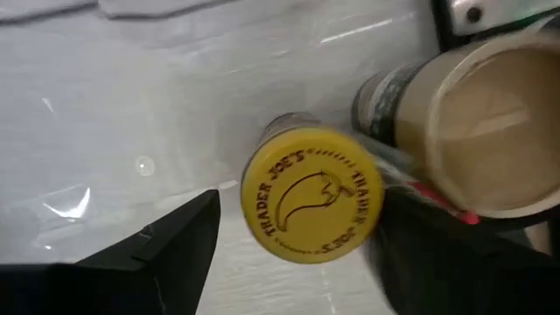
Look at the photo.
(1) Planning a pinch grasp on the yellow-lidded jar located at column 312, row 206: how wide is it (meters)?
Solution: 0.048 meters
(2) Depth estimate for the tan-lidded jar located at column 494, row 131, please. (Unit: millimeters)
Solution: 95 millimeters
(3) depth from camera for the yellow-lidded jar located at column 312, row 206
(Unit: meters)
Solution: 0.096 meters
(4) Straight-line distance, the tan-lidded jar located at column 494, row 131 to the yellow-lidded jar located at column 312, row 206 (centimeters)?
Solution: 6.7 centimeters
